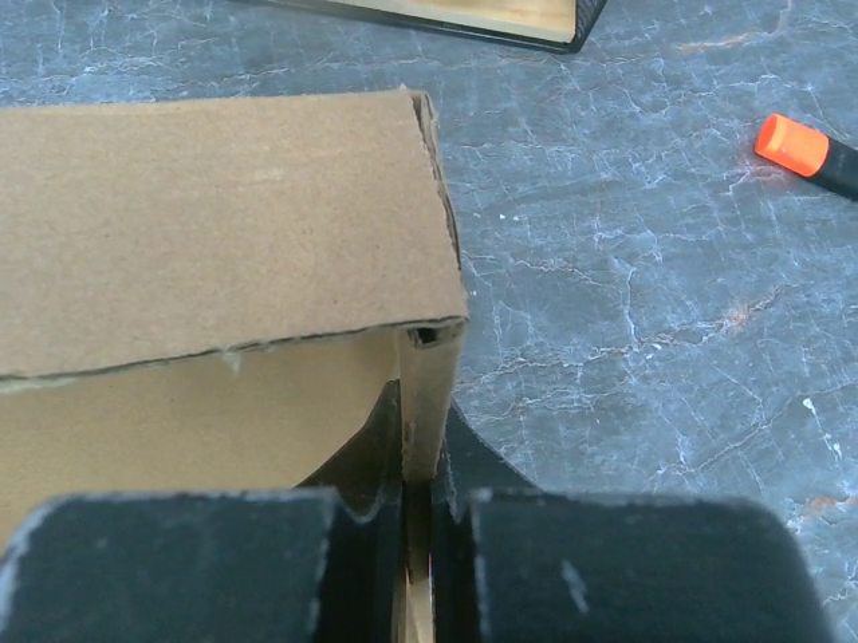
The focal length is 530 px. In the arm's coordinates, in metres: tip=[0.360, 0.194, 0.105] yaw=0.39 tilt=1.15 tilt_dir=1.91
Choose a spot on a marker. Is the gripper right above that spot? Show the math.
Marker: at (791, 144)
Spot straight below the gripper: (420, 396)
Error right in the picture ≈ 0.215 m
Error up in the picture ≈ 0.152 m
Picture right, in the arm's axes = (cos(yaw), sin(yaw)) = (cos(0.39), sin(0.39)) = (0.925, 0.380)
Picture up, in the arm's axes = (-sin(yaw), cos(yaw)) = (-0.380, 0.925)
Move = error right · picture right + error up · picture up = 0.215 · (0.925, 0.380) + 0.152 · (-0.380, 0.925) = (0.141, 0.222) m
Target = tip + move = (0.360, 0.194) + (0.141, 0.222) = (0.501, 0.416) m
Distance to move = √(0.141² + 0.222²) = 0.263 m
Lined up (within 0.02 m)? 0.263 ≥ 0.02, so no
